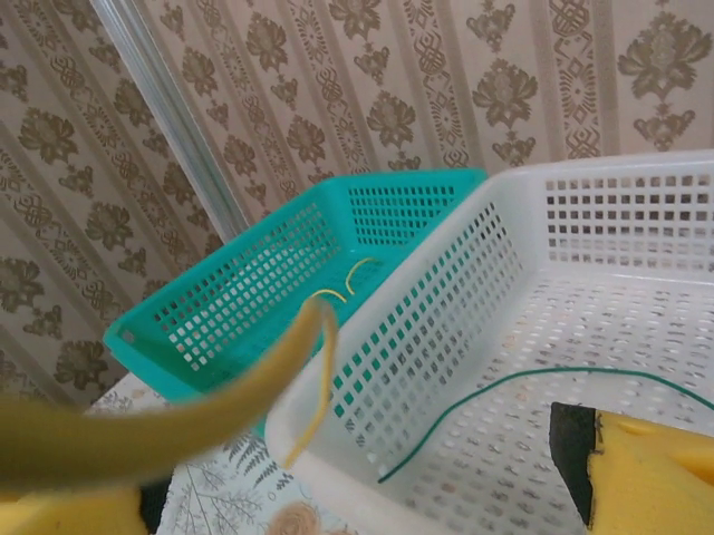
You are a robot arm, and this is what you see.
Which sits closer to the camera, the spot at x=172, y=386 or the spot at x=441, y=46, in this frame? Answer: the spot at x=172, y=386
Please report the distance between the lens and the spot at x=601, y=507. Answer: about 7.9 centimeters
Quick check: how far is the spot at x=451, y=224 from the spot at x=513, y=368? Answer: about 12.7 centimeters
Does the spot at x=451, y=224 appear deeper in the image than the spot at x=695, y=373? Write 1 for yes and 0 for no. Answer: 1
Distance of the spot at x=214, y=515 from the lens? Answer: about 33.0 centimeters
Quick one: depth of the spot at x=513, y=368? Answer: about 34.5 centimeters
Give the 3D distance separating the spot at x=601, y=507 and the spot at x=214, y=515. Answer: about 33.0 centimeters
